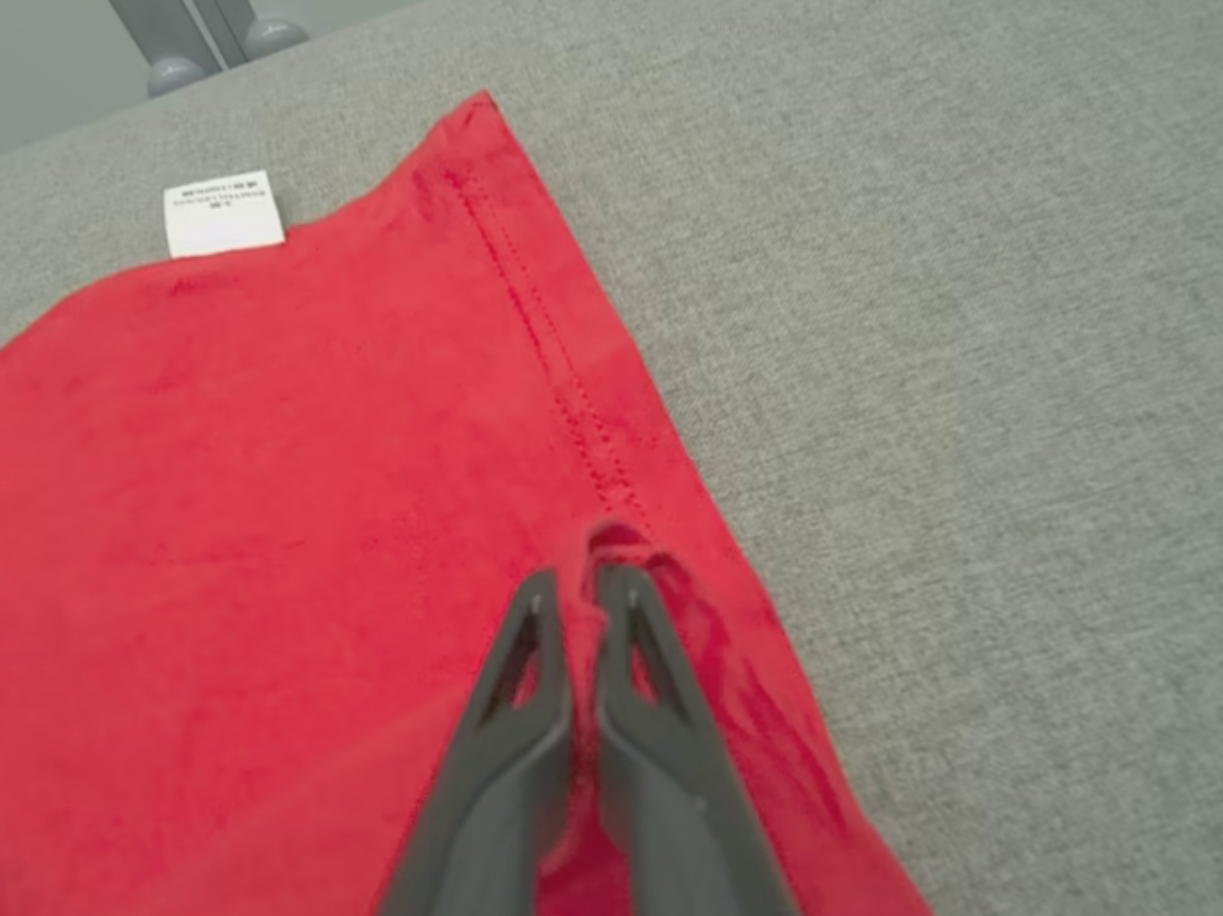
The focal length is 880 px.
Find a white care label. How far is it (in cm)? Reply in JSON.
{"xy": [221, 216], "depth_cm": 21.2}
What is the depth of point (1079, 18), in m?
0.21
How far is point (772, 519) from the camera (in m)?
0.16
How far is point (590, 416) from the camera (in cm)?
16.5
